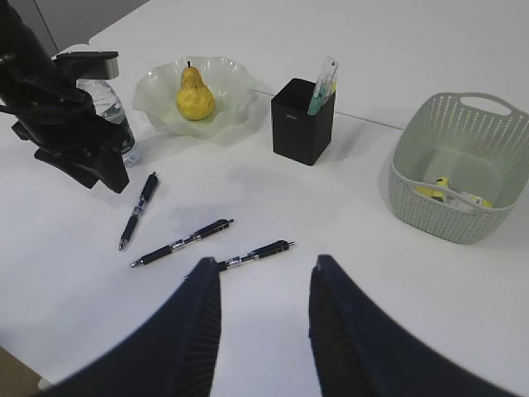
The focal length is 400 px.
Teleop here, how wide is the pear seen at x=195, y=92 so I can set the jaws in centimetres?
6.0 centimetres
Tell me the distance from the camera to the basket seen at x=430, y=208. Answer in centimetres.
49.6 centimetres
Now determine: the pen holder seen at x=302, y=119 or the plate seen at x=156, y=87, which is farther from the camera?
The plate
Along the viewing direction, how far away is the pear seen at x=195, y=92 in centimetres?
70.5 centimetres
